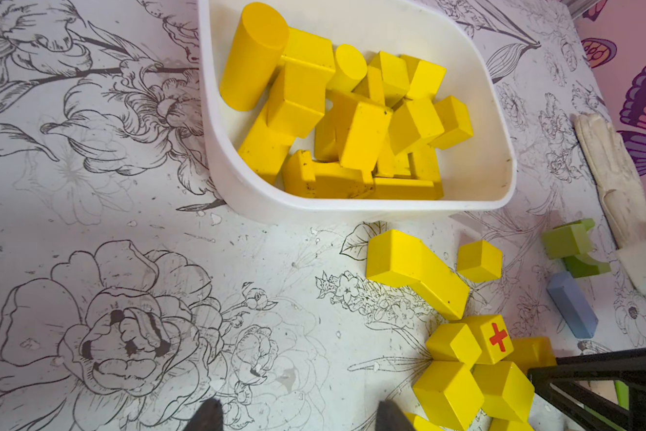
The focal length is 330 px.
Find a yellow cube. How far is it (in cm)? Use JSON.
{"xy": [449, 395], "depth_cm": 21.8}
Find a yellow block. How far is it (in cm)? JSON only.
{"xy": [452, 111], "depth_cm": 27.4}
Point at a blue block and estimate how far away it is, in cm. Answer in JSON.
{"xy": [563, 288], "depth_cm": 33.5}
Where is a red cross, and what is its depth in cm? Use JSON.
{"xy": [501, 334], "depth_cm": 25.6}
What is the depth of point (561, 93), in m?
0.495
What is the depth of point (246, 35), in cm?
18.5
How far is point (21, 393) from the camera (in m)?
0.151
